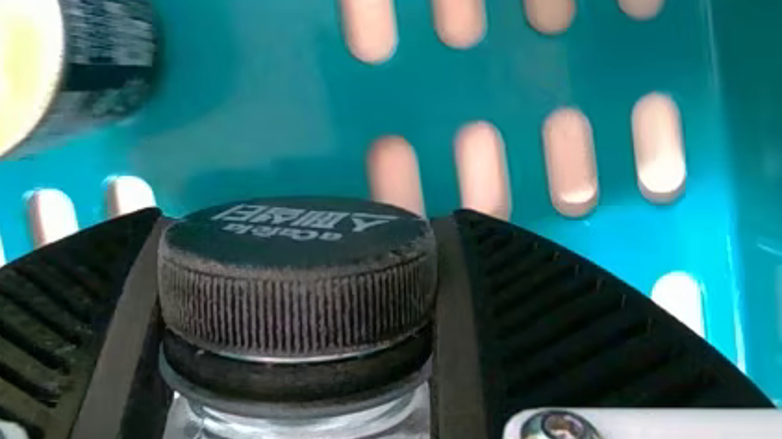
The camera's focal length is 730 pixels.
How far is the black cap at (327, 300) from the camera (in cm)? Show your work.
Real span ≈ 3.7 cm
Edges: (160, 300), (432, 300)
Apparent span = 432 - 160 = 272 px
Distance = focal length · real span / apparent span = 730 · 3.7 / 272 = 9.9 cm
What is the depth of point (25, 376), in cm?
8.3
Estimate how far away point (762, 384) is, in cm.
14.7
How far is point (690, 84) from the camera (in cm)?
14.4
